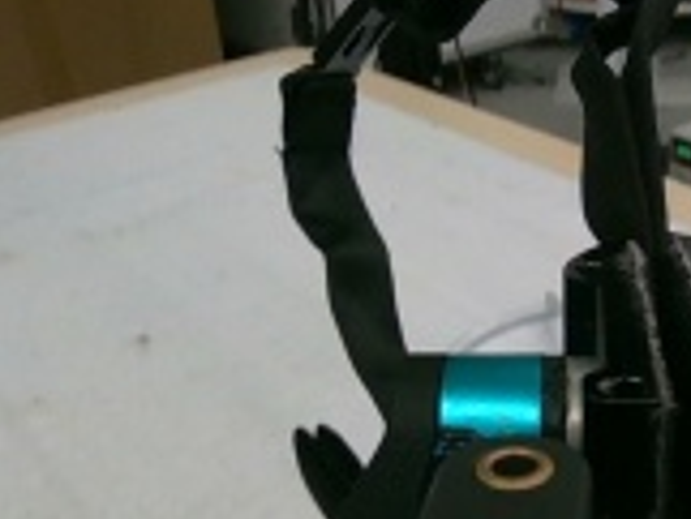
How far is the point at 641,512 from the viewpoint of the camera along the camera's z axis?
0.079 meters

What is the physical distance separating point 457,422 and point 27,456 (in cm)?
31.6

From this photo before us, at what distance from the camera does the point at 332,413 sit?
365 mm

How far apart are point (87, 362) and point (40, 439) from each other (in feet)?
0.163

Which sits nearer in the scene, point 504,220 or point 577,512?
point 577,512

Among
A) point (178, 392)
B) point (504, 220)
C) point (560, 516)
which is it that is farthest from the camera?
point (504, 220)

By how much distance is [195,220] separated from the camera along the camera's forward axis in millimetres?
534

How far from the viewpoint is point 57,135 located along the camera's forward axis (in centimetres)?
67.9

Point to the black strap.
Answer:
[341, 233]

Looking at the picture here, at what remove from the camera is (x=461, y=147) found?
22.80 inches

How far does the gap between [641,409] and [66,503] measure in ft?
0.979

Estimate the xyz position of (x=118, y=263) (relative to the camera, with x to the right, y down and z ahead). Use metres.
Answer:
(-0.107, 0.003, 0.497)

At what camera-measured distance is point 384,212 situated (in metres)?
0.512

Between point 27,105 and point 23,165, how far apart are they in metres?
1.506

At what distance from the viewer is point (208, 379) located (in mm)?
398

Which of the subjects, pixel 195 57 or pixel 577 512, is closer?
pixel 577 512

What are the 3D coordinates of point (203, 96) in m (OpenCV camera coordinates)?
(-0.097, -0.118, 0.722)

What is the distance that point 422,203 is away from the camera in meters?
0.516
